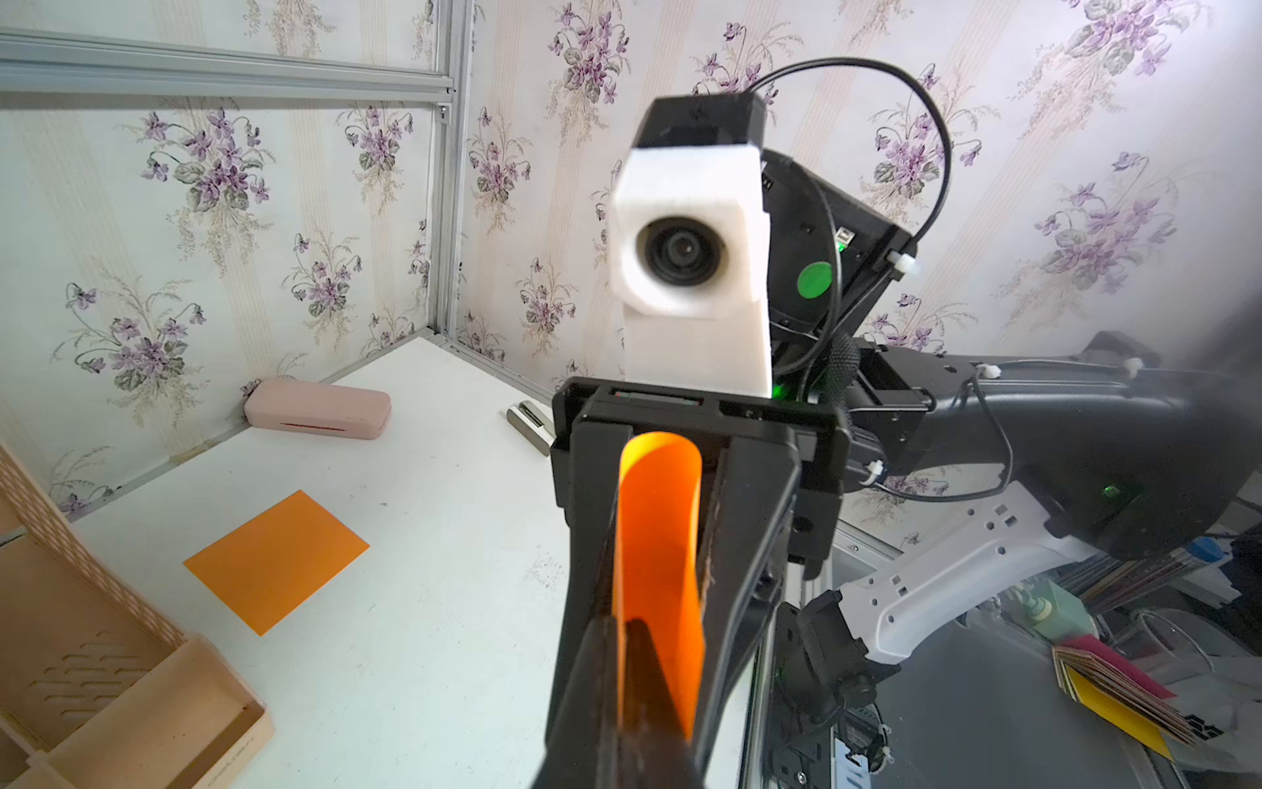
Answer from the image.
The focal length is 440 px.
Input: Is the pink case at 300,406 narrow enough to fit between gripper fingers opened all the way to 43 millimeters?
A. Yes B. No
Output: B
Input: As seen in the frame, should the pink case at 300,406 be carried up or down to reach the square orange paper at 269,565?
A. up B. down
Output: B
